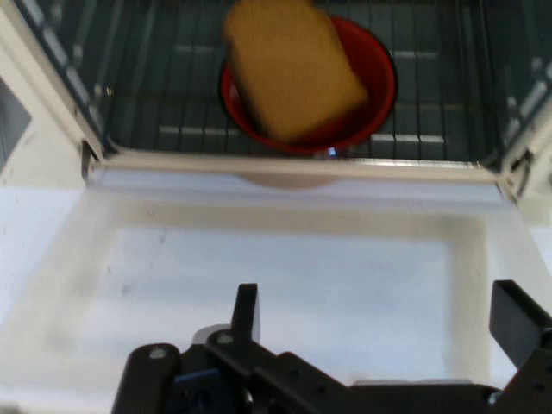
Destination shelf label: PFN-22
Query: Find the distance between the spot at pixel (356, 274) and the camera. No need to be exact.
Result: 49cm.
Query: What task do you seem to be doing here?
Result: It looks like you are putting bread in a bowl into a small oven or taking it out.
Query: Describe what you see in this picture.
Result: A red bowl holding what looks like a slice of bread sits on a wire rack inside a small oven with its white door open, and black gripper fingers are at the bottom of the view.
Query: Would the door at (285, 285) be more than 66cm from the camera in this shot?
Result: no
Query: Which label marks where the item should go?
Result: PFN-22
Query: Depth of the spot at pixel (287, 275) from the viewer? No need to be exact.
Result: I'd estimate 50cm.
Query: i need the depth for the bowl at (375, 85)
No need to be exact.
Result: Approximately 47cm.
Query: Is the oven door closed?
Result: No, it's open.
